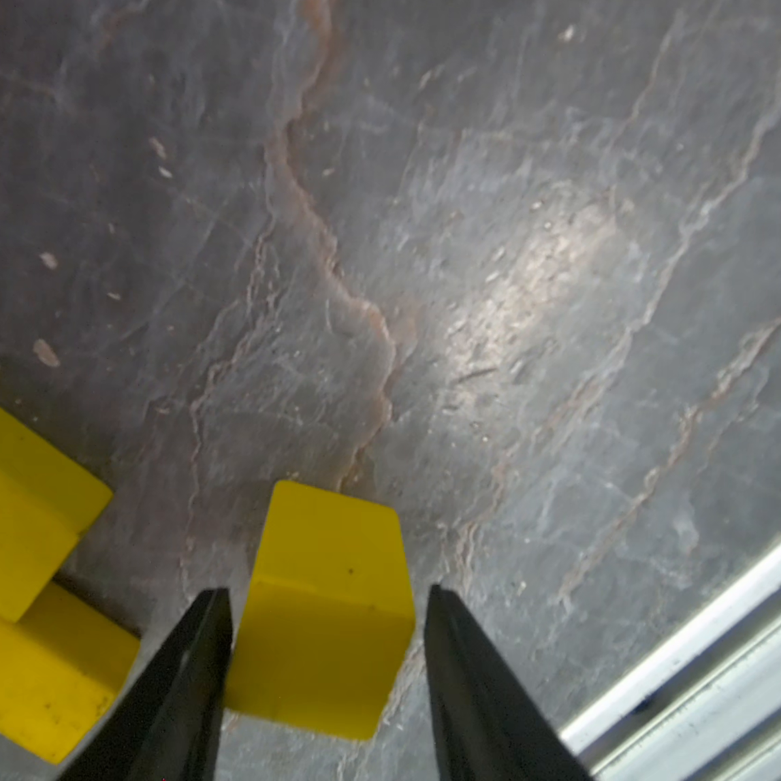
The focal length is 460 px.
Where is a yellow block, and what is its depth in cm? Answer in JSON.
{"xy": [325, 632], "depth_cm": 7.9}
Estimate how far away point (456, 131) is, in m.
0.083
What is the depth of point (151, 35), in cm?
8.0
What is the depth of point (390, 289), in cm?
9.1
